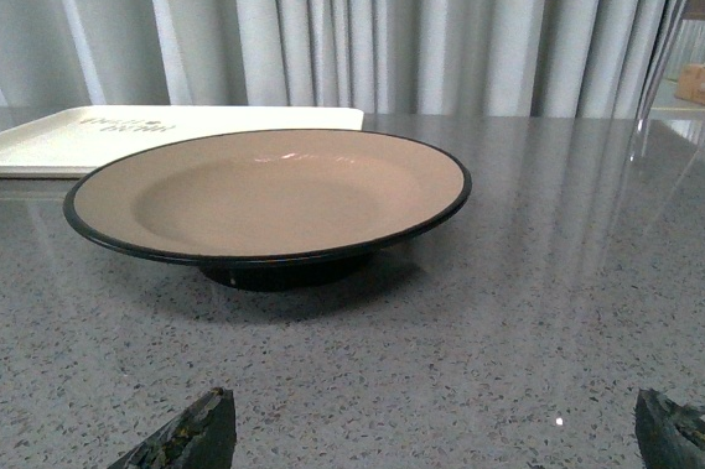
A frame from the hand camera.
Distance from the claw tips to the plate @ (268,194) is estimated at 275 mm.
